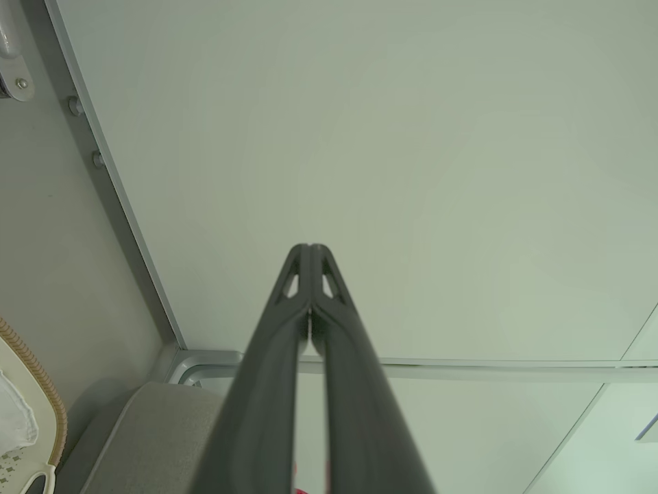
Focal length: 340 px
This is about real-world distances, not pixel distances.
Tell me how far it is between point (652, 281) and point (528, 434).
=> Approx. 56.8 cm.
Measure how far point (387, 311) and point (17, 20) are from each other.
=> Approx. 87.8 cm.
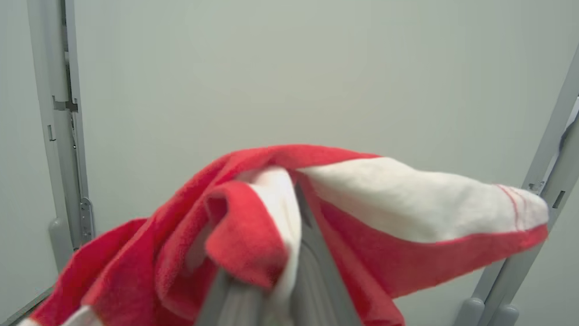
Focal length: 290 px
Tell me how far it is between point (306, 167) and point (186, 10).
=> Approx. 56.5 cm.
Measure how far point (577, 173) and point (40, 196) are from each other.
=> Approx. 104.5 cm.
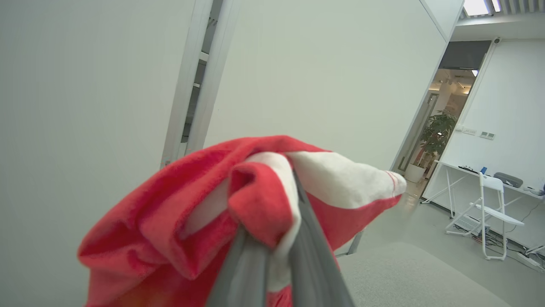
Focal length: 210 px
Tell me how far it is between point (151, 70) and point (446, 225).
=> Approx. 326.0 cm.
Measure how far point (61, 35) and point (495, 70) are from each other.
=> Approx. 399.9 cm.
